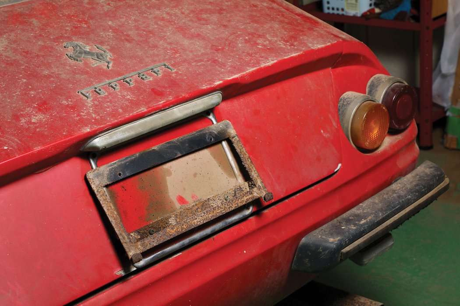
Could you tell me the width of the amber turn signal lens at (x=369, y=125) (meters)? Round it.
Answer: 0.09 meters.
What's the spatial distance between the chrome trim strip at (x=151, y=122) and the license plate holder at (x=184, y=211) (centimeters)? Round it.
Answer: 20 centimeters.
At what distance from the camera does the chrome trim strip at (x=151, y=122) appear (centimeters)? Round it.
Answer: 172 centimeters.
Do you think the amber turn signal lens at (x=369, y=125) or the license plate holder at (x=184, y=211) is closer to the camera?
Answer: The license plate holder.
